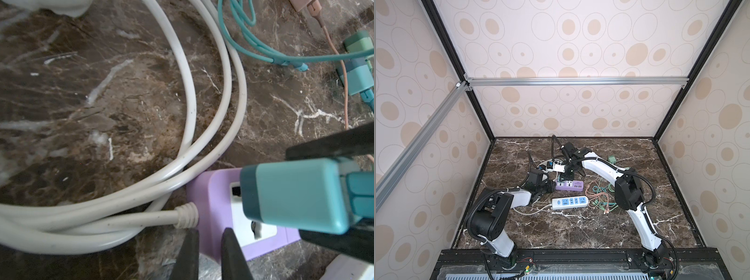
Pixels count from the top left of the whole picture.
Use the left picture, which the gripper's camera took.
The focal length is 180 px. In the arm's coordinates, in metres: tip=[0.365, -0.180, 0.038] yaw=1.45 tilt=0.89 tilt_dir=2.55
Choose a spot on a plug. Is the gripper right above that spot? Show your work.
Plug: at (295, 195)
Spot straight below the gripper: (207, 241)
Error right in the picture ≈ 0.018 m
Error up in the picture ≈ 0.020 m
Picture right, in the arm's axes = (cos(yaw), sin(yaw)) = (cos(1.45), sin(1.45)) = (0.121, 0.993)
Picture up, in the arm's axes = (-sin(yaw), cos(yaw)) = (-0.993, 0.121)
Move = error right · picture right + error up · picture up = 0.018 · (0.121, 0.993) + 0.020 · (-0.993, 0.121) = (-0.018, 0.020) m
New position = tip + move = (0.365, -0.180) + (-0.018, 0.020) = (0.347, -0.160) m
Distance to move = √((-0.018)² + 0.020²) = 0.027 m
Lined up (within 0.02 m)? 0.027 ≥ 0.02, so no
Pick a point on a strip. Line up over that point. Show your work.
Strip: at (210, 193)
Spot straight below the gripper: (207, 241)
Error right in the picture ≈ 0.001 m
Error up in the picture ≈ 0.022 m
Picture right, in the arm's axes = (cos(yaw), sin(yaw)) = (cos(1.45), sin(1.45)) = (0.121, 0.993)
Picture up, in the arm's axes = (-sin(yaw), cos(yaw)) = (-0.993, 0.121)
Move = error right · picture right + error up · picture up = 0.001 · (0.121, 0.993) + 0.022 · (-0.993, 0.121) = (-0.022, 0.004) m
New position = tip + move = (0.365, -0.180) + (-0.022, 0.004) = (0.343, -0.176) m
Distance to move = √((-0.022)² + 0.004²) = 0.022 m
Already lined up (within 0.02 m)? 0.022 ≥ 0.02, so no
